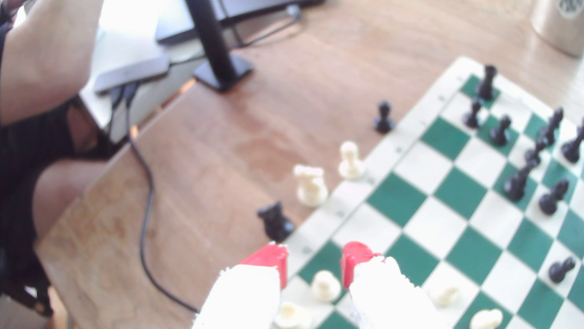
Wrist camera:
pixel (x=300, y=76) depth from viewpoint (cm)	32.1
distant one of pixel (x=84, y=240), pixel (x=461, y=29)	pixel (x=461, y=29)
pixel (x=505, y=234) distance from the black monitor stand at (x=216, y=58) (cm)	26.5
shallower of pixel (x=505, y=234) and pixel (x=463, y=107)	pixel (x=505, y=234)
nearest pick (pixel (x=467, y=289), the black monitor stand at (x=216, y=58))	pixel (x=467, y=289)
pixel (x=405, y=62) range from camera (cm)	31.7
estimated 3D distance, pixel (x=84, y=240) to pixel (x=405, y=62) (cm)	31.4
